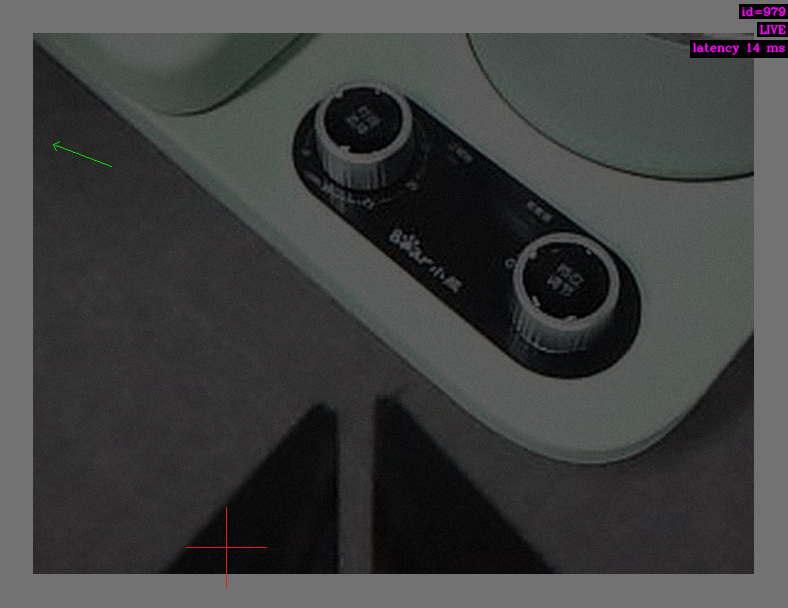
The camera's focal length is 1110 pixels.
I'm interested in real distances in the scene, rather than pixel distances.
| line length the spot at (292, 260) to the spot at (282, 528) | 11.6 in. |
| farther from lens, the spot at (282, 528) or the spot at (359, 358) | The spot at (359, 358). |
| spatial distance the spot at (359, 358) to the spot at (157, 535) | 3.7 in. |
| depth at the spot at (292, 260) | 15.2 in. |
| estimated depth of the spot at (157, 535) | 15.4 in. |
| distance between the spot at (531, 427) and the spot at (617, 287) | 2.0 in. |
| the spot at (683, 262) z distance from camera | 14.5 in. |
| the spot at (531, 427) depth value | 13.7 in. |
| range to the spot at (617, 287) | 13.6 in. |
